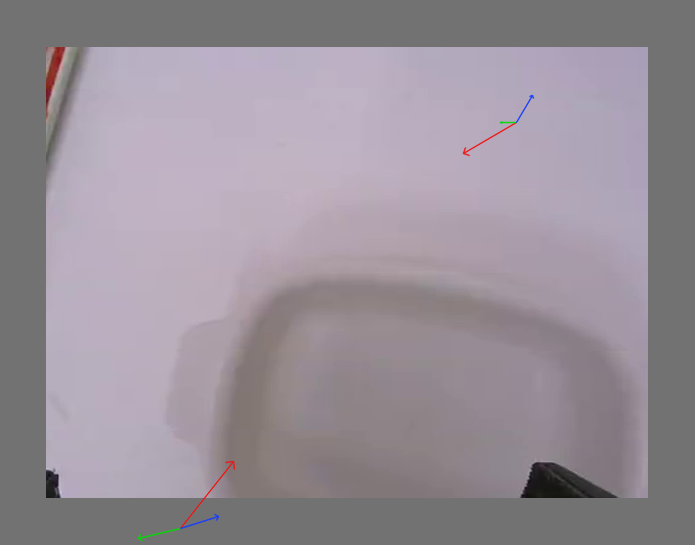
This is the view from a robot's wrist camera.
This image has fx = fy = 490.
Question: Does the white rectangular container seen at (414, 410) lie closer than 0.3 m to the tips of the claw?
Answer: Yes

